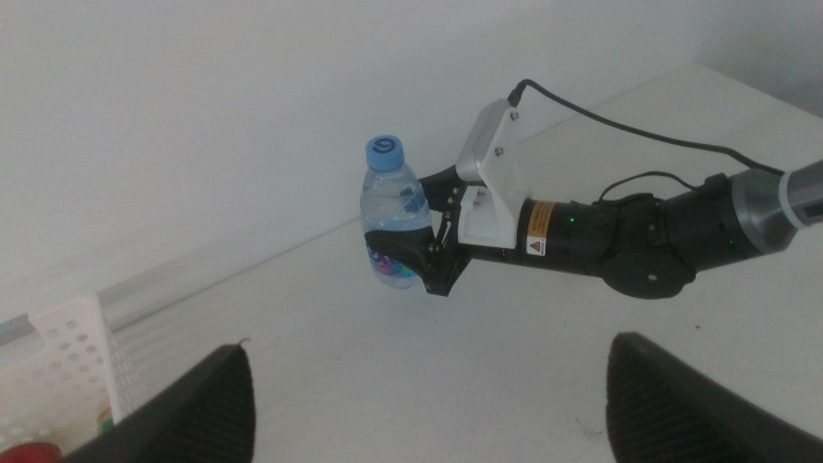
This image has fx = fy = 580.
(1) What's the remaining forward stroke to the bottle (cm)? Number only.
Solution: 36.5
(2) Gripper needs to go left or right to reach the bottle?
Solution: left
